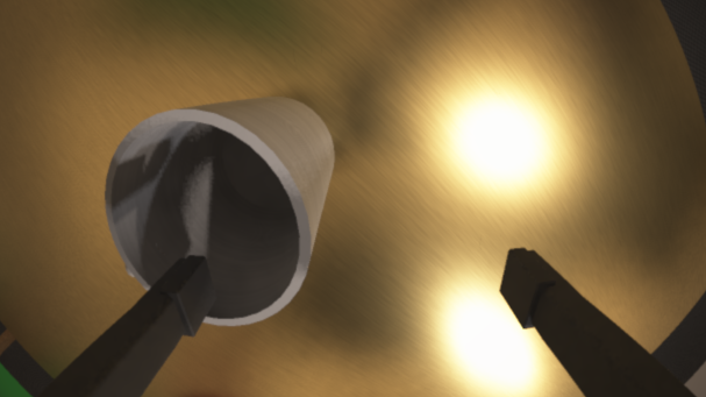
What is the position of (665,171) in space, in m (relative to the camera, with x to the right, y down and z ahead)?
(0.276, -0.023, 0.176)

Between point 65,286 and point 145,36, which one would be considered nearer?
point 145,36

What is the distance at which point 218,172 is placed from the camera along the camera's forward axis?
16.6 centimetres

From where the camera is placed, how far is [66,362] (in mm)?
274

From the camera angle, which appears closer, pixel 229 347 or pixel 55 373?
pixel 229 347

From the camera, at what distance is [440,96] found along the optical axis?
165mm

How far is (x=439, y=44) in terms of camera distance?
0.508 feet

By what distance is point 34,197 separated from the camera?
0.612ft

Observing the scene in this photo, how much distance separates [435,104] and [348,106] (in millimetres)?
49

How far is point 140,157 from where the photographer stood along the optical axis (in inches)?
3.38

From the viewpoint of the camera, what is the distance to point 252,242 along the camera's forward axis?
5.63 inches

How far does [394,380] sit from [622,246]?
23.5cm

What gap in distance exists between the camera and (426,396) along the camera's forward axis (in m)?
0.25

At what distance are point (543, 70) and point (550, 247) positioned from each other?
12.5 centimetres

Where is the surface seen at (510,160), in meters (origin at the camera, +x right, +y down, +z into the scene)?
(0.098, -0.024, 0.176)

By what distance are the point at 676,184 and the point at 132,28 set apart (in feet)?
1.50

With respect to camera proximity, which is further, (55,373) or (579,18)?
(55,373)
